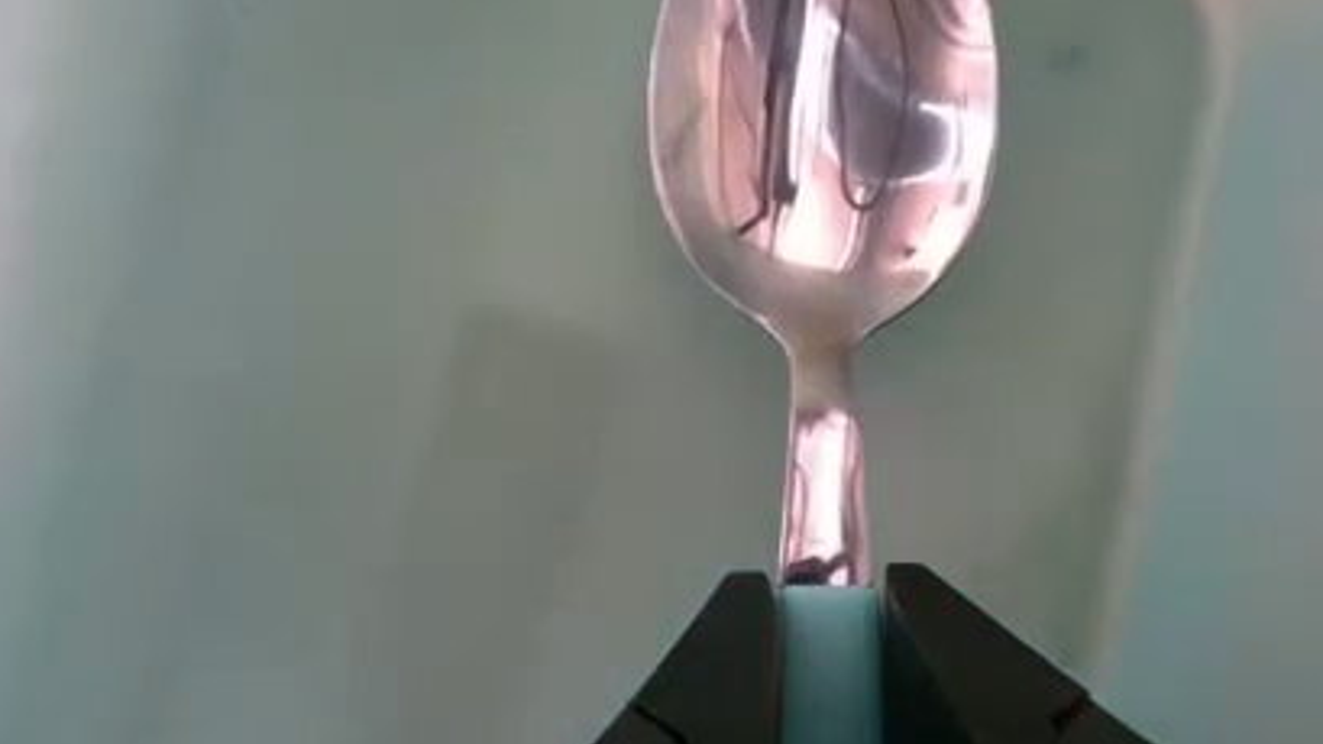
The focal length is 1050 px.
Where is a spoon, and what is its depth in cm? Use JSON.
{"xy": [826, 33], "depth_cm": 10.7}
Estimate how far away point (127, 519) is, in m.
0.141
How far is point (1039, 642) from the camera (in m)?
0.125
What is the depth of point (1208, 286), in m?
0.124
